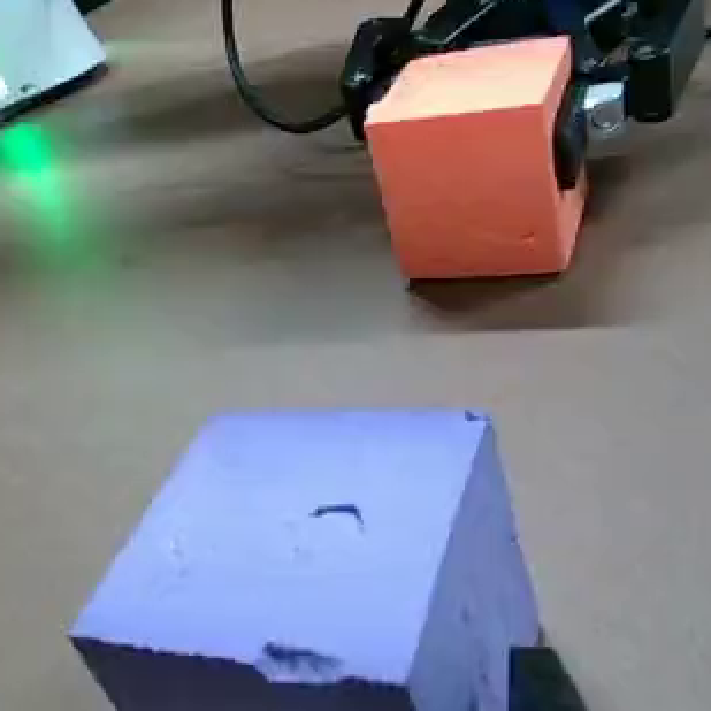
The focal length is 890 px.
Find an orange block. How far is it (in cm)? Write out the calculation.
Location: (477, 159)
Edge pixels: (461, 51), (503, 277)
Span in pixels = √((503 − 461)² + (277 − 51)²) = 230 px
True span ≈ 8.2 cm
Distance from the camera = focal length × true span / span in pixels = 890 × 8.2 / 230 = 31.7 cm
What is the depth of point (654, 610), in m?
0.186
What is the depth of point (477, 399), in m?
0.263
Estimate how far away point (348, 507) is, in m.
0.151
